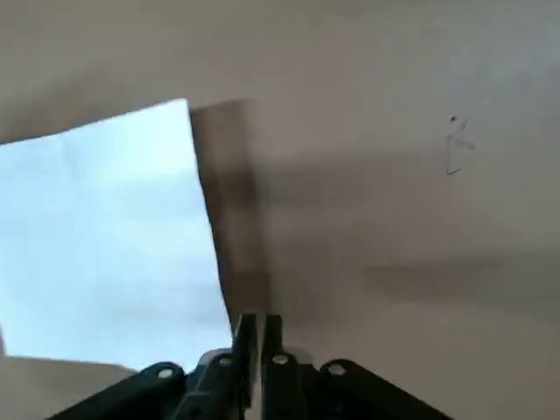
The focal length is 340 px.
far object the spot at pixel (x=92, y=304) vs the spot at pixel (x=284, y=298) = spot at pixel (x=92, y=304)
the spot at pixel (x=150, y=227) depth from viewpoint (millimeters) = 246
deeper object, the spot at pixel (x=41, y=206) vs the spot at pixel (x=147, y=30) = spot at pixel (x=41, y=206)
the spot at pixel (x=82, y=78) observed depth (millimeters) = 240
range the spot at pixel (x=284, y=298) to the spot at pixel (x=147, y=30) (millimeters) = 196
